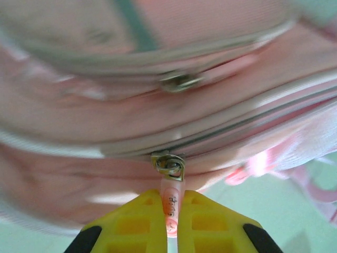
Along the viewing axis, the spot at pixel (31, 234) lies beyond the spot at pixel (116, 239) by 105 millimeters.
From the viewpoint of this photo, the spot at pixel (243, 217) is 68 millimeters away.
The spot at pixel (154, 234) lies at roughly 60 millimeters from the camera.
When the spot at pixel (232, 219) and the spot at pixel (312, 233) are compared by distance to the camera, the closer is the spot at pixel (232, 219).
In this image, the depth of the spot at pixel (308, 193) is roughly 286 millimeters.
